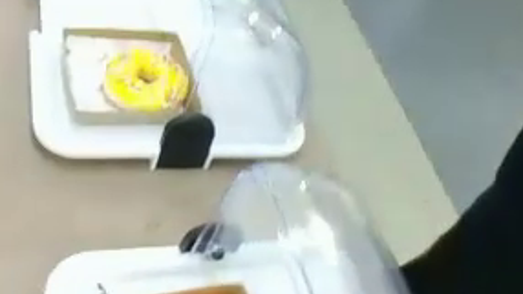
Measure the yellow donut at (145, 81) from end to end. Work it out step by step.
Real size ≈ 9.3 cm
Endpoints: (105, 79), (187, 79)
Apparent size = 187 - 105 = 82 px
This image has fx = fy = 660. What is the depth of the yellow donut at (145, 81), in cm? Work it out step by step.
Depth = focal length * real size / apparent size = 660 * 9.3 / 82 = 74.9 cm
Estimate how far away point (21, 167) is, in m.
0.625
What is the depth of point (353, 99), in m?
2.336
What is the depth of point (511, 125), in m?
2.671
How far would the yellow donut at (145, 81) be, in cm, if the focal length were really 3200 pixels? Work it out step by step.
Depth = focal length * real size / apparent size = 3200 * 9.3 / 82 = 362.9 cm
